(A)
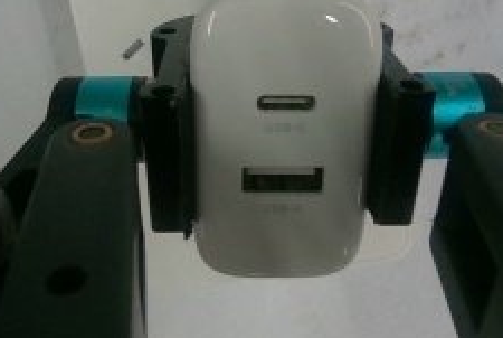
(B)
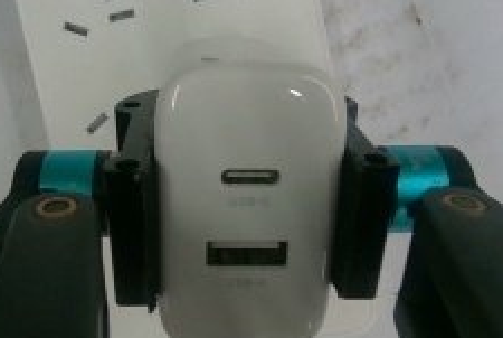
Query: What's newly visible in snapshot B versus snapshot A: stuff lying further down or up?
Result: Up.
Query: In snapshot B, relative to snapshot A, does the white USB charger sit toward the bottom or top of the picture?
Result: Bottom.
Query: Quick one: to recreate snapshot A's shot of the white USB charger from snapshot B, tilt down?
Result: Yes.
